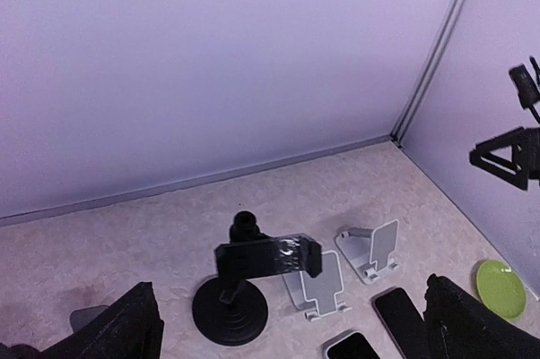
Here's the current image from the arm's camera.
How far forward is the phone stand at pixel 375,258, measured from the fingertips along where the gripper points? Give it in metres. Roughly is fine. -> The approach depth from the fingertips to the phone stand at pixel 375,258 is about 0.29 m.
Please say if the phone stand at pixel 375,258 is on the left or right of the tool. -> To bring the tool in line with the phone stand at pixel 375,258, nudge it right.
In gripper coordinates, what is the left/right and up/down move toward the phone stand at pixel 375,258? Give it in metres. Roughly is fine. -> In the gripper's own frame, pointing the fingers straight at the phone stand at pixel 375,258 calls for a shift of 0.15 m to the right and 0.30 m down.
